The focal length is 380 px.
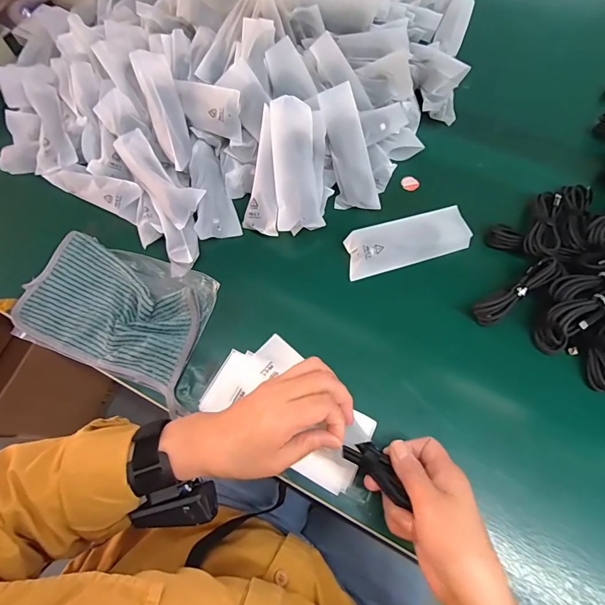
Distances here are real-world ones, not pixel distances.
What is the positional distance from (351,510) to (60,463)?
26.2 cm

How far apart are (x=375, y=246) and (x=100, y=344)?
0.343 m

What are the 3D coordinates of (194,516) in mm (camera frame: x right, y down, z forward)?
(-92, 181, 326)

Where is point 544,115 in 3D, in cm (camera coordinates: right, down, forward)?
(36.9, -28.7, 57.5)

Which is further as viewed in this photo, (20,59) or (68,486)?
(20,59)

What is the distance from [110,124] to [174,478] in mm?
451

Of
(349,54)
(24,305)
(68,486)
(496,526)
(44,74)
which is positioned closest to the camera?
(68,486)

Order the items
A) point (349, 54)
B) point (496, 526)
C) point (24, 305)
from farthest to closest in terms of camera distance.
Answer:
point (349, 54) > point (24, 305) > point (496, 526)

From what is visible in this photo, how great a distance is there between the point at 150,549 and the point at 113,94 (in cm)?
54.1

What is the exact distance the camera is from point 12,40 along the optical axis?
62.8 cm

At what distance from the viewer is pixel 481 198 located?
52.3 cm

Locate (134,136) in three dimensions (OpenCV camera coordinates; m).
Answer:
(-0.222, -0.220, 0.489)

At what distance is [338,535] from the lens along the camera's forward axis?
1.625 ft

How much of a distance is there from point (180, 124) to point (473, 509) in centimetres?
52.8

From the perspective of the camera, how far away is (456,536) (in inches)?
10.58

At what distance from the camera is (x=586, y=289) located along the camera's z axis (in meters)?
0.423

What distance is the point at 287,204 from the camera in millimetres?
458

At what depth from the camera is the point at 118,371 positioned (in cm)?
41.9

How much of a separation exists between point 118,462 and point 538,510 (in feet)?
1.277

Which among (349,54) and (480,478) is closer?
(480,478)

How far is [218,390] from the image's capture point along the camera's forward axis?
42.0cm

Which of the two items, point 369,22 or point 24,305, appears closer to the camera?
point 24,305

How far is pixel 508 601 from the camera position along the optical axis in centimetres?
25.5
